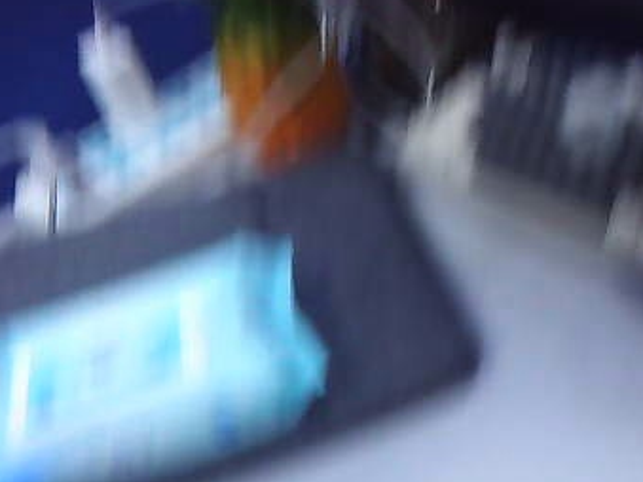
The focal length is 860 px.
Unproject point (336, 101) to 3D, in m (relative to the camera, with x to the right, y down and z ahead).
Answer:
(0.013, -0.114, 0.721)

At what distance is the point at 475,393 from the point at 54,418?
24.1cm

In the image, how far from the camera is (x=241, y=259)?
57.0 centimetres

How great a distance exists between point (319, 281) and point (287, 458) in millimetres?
135

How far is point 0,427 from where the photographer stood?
0.503 metres

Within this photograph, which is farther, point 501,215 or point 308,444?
point 501,215

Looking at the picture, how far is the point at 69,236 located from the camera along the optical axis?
0.694 meters

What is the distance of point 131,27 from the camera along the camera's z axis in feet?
2.681

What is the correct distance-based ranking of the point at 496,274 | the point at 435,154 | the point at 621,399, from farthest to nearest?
1. the point at 435,154
2. the point at 496,274
3. the point at 621,399

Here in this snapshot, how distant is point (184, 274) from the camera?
1.978 feet

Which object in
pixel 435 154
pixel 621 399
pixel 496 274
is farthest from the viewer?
pixel 435 154

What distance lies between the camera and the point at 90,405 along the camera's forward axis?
49.7cm

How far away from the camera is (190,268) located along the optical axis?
0.633 m

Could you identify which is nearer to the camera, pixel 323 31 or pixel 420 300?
pixel 420 300

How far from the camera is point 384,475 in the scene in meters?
0.489

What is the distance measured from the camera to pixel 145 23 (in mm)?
821

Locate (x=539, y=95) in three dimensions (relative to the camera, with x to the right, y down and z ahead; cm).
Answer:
(16.4, -11.0, 64.5)

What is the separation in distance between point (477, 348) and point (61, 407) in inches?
9.56

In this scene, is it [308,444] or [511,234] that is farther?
[511,234]

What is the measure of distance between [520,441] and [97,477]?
0.239 metres

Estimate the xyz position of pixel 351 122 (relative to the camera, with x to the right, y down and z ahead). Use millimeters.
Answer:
(26, -99, 736)

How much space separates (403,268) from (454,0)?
0.763 ft

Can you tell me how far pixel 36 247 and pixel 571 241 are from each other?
401 millimetres
